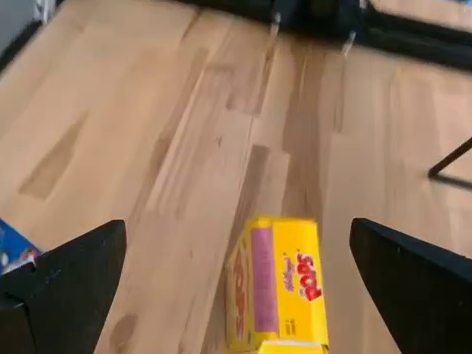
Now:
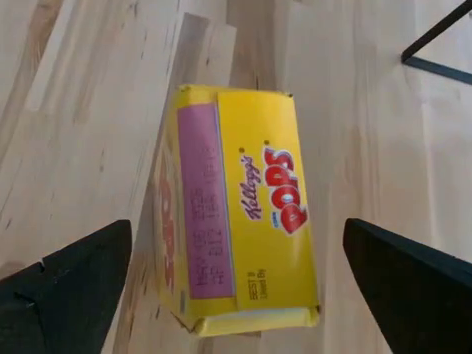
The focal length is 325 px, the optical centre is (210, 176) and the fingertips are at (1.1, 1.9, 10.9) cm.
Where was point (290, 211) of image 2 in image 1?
[310, 289]
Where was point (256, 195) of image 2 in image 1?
[292, 279]
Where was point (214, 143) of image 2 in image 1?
[270, 249]
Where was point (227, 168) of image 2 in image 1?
[276, 262]
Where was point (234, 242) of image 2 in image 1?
[279, 302]
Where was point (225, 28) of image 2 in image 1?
[281, 155]
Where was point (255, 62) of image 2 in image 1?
[304, 180]
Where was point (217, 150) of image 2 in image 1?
[271, 253]
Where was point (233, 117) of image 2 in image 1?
[281, 235]
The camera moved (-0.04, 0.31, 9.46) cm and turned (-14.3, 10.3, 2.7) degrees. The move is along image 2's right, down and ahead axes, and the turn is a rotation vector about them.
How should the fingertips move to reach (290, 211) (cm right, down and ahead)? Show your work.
Match in image 1: (310, 289)
Lens distortion: small
Without the rotation = (310, 289) rotated by (14.3, -10.3, -2.7) degrees = (248, 198)
Shift in x = 248 − 290 = -42 px
Pixels from centre = 248 − 210 = 38 px
Depth = (focal length × move right − pixels from centre × move ahead) / shift = (325 × (-0.04) − 38 × 9.46) / (-42) = (-13 − 359.48) / (-42) = -372.48 / (-42) = 8.9 cm
Right of the camera = (x − centre x) × depth / focal length = (290 − 210) × 8.9 / 325 = 2.2 cm
Down from the camera = (y − centre y) × depth / focal length = (211 − 176) × 8.9 / 325 = 1.0 cm
Offset = (right, down, depth) − fingertips = (2.2, 1.0, 8.9) − (1.1, 1.9, 10.9) = (1.1, -0.9, -2.0) cm
Between the fingers? maybe
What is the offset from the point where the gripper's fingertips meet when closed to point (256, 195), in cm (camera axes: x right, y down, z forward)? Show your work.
Match in image 1: (292, 279)
Lens distortion: small
Without the rotation = (292, 279) rotated by (14.3, -10.3, -2.7) degrees = (232, 191)
Shift in x = 232 − 256 = -24 px
Pixels from centre = 232 − 210 = 22 px
Depth = (focal length × move right − pixels from centre × move ahead) / shift = (325 × (-0.04) − 22 × 9.46) / (-24) = (-13 − 208.12) / (-24) = -221.12 / (-24) = 9.2 cm
Right of the camera = (x − centre x) × depth / focal length = (256 − 210) × 9.2 / 325 = 1.3 cm
Down from the camera = (y − centre y) × depth / focal length = (195 − 176) × 9.2 / 325 = 0.5 cm
Offset = (right, down, depth) − fingertips = (1.3, 0.5, 9.2) − (1.1, 1.9, 10.9) = (0.2, -1.4, -1.7) cm
Between the fingers? no
